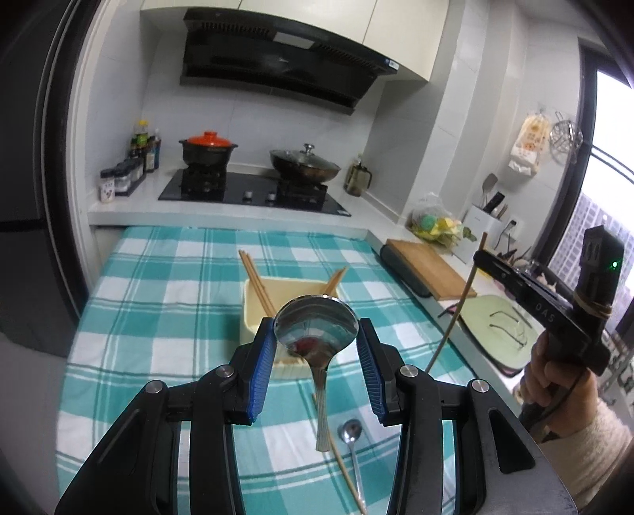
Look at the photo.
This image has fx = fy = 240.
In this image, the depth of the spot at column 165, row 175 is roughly 89.0 centimeters.
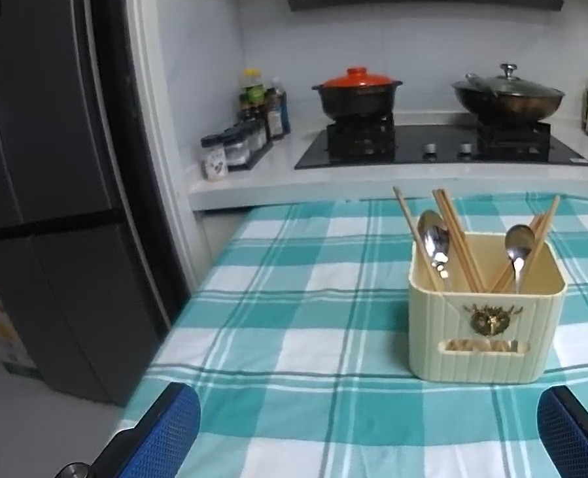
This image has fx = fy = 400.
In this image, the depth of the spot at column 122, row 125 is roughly 82.3 centimeters.
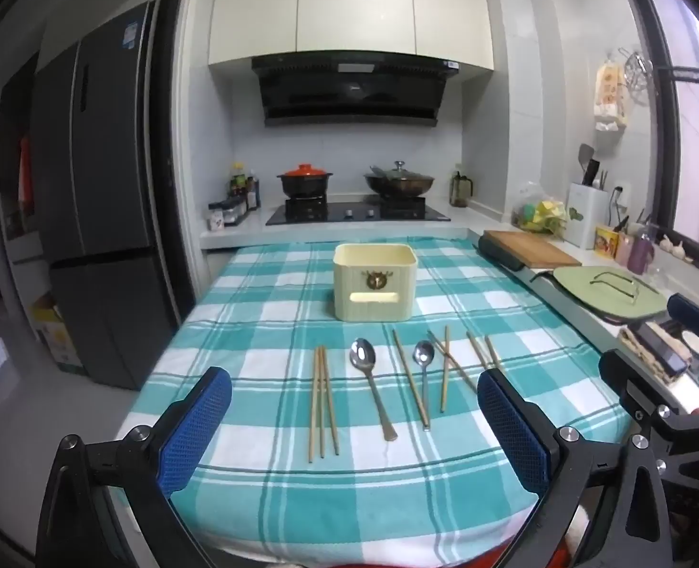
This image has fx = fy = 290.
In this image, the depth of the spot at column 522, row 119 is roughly 94.2 centimeters.
